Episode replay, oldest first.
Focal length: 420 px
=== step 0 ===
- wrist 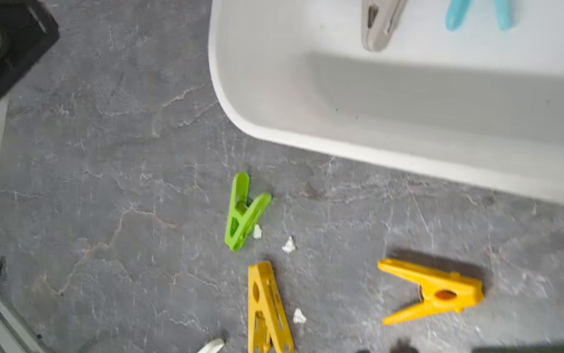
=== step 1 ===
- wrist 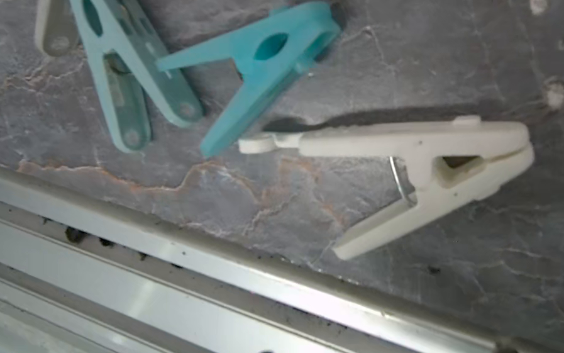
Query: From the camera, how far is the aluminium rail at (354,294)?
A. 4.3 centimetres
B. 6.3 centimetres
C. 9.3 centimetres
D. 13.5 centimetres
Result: D.
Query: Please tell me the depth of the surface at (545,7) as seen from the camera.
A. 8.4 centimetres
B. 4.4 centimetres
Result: A.
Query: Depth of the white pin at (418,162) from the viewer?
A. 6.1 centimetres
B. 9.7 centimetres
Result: B.
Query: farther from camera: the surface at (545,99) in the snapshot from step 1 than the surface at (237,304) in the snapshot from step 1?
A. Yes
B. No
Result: B.
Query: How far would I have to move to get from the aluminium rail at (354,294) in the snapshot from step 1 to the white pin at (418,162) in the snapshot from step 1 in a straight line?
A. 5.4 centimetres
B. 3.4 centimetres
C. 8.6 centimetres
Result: A.
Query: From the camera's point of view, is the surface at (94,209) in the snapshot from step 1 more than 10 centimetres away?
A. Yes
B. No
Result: A.
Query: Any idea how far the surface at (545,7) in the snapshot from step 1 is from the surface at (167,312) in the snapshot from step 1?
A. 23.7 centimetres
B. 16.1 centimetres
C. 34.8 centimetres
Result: B.
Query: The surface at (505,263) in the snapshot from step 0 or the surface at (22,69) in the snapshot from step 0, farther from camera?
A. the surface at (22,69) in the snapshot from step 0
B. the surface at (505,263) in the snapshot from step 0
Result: B.
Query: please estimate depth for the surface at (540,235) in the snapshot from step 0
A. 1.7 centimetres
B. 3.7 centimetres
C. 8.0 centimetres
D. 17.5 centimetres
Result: D.
